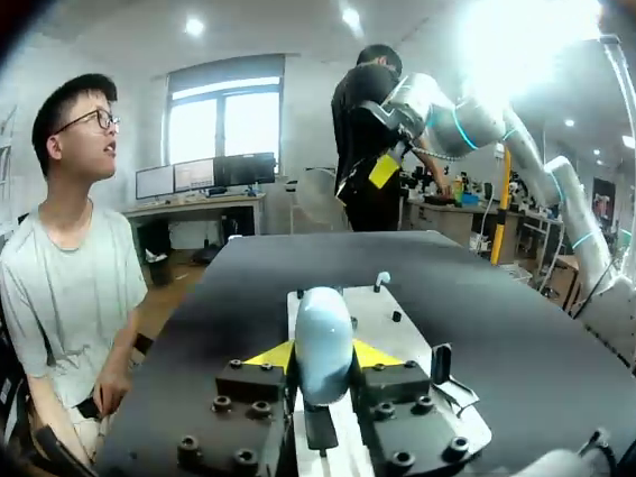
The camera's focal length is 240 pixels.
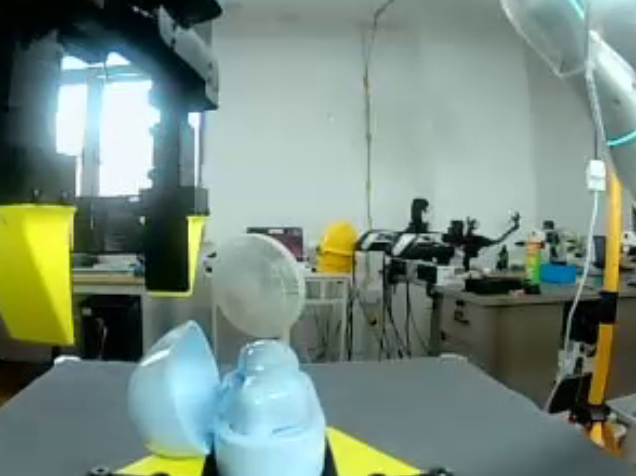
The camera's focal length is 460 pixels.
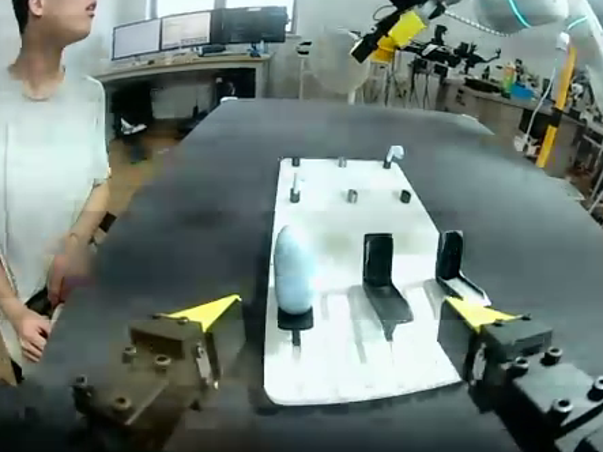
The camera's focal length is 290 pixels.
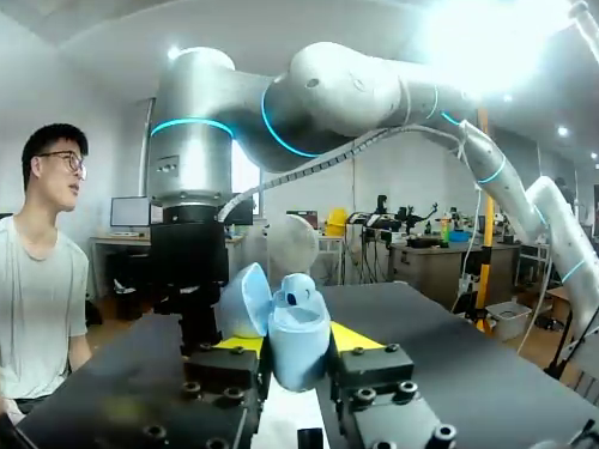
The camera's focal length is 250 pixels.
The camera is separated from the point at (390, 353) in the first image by 23 cm.
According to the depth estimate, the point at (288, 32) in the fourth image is 186 cm from the camera.
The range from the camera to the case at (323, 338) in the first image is 8 cm.
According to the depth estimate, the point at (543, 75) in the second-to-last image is 203 cm from the camera.
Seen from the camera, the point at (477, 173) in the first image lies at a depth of 272 cm.
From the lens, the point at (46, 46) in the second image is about 9 cm away.
